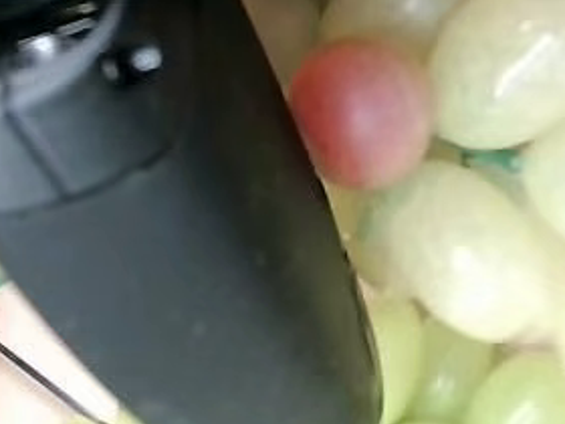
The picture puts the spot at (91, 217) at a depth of 5.9cm.
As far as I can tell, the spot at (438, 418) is 12.3cm from the camera.
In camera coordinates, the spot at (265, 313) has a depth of 7.4cm.
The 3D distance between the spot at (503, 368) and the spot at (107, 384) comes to 8.3cm.
